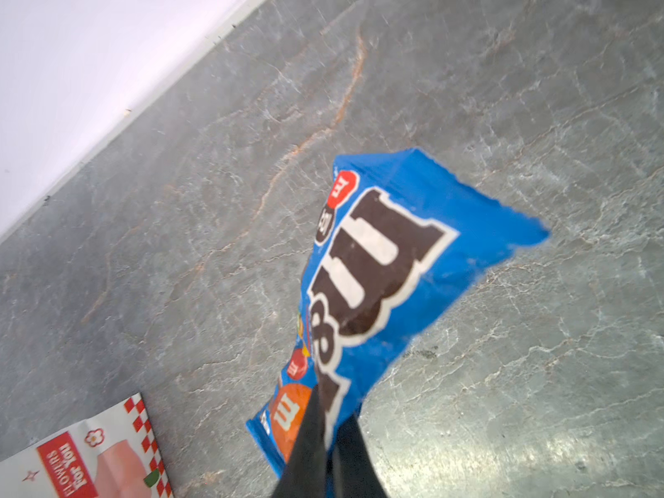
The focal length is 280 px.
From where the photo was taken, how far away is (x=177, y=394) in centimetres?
32.4

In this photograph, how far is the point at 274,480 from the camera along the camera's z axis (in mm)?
61

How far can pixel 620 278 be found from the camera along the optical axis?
0.179 m

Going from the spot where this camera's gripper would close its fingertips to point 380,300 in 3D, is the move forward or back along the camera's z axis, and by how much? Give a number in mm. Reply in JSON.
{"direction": "back", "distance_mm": 35}

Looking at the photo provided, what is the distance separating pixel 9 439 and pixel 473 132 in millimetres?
796

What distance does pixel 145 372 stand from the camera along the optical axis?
344 mm

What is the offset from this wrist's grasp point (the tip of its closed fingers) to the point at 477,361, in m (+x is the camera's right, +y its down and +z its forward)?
(0.108, 0.029, 0.112)

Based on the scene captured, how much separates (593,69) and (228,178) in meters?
0.308

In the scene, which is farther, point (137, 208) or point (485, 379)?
point (137, 208)

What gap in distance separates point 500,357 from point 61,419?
58.3 centimetres

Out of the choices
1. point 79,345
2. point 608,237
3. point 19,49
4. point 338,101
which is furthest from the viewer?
point 79,345

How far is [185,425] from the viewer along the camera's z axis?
0.319 metres

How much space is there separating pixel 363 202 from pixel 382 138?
18.2 centimetres

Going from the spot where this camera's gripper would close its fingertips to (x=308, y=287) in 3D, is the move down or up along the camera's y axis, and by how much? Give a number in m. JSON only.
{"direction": "up", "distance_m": 0.037}

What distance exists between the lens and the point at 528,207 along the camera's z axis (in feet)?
0.647

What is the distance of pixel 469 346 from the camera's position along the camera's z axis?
0.686ft

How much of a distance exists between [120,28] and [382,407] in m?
0.436

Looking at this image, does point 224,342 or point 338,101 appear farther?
point 224,342

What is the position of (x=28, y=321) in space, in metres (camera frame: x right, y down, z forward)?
(-0.497, 0.111, 0.451)

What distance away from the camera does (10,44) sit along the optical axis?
0.870 ft

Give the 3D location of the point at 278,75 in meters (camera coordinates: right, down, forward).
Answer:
(-0.053, -0.162, 0.272)

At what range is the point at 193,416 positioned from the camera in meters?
0.315

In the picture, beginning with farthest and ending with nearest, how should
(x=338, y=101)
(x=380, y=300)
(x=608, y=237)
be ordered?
(x=338, y=101) > (x=608, y=237) > (x=380, y=300)

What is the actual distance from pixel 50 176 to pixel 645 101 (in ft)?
2.252

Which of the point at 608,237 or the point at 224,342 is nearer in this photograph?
the point at 608,237

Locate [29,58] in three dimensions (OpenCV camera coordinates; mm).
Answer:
(-317, -187, 281)

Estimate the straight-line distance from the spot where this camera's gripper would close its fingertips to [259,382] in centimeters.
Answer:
21.3
